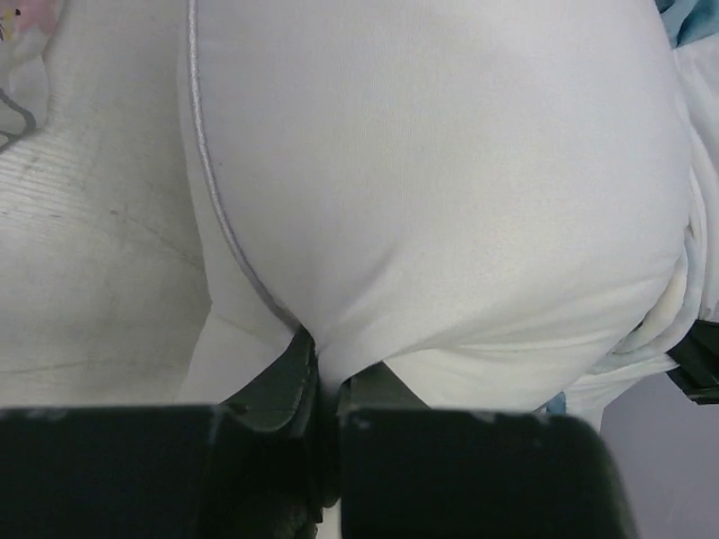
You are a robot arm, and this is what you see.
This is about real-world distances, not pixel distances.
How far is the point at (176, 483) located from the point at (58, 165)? ~28 centimeters.
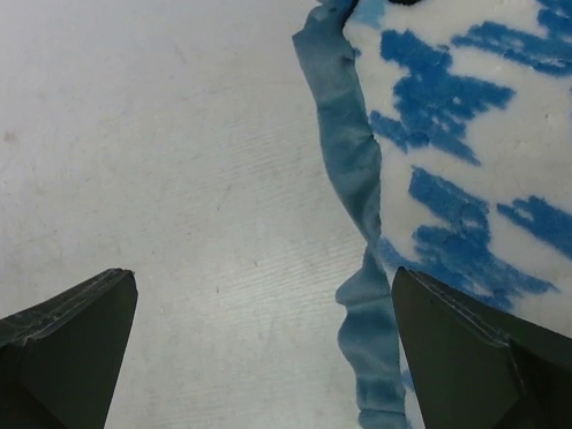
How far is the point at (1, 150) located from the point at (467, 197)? ~47 centimeters.
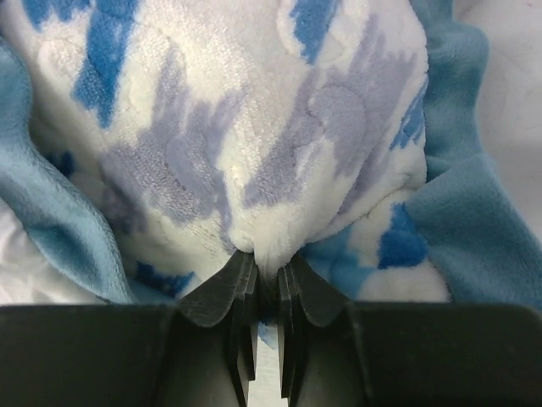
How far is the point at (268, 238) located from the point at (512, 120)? ~16 centimeters.
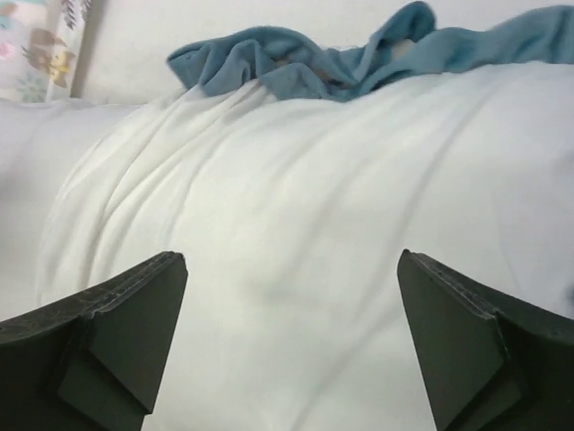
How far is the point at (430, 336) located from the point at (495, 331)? ~4 centimeters.
